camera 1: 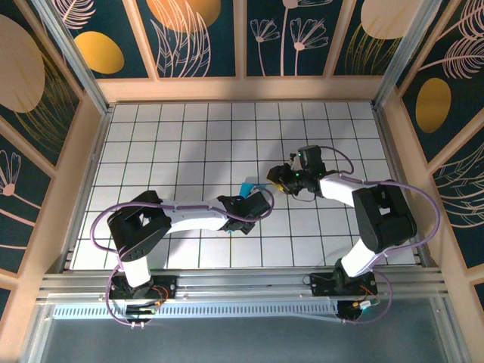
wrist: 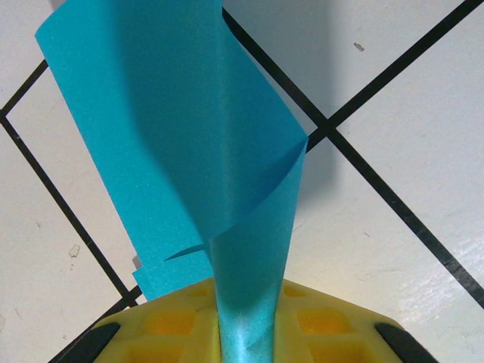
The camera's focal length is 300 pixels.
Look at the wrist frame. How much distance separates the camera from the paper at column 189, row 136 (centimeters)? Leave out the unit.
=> 10.6
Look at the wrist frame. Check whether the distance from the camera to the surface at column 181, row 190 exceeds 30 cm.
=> Nope
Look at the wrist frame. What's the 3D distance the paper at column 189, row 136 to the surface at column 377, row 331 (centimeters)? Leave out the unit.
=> 8.0
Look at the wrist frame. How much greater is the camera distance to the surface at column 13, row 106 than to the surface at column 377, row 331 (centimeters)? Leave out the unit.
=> 7.0
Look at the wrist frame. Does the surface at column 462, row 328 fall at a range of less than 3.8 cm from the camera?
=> Nope
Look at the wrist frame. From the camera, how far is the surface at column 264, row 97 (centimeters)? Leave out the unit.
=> 10.3
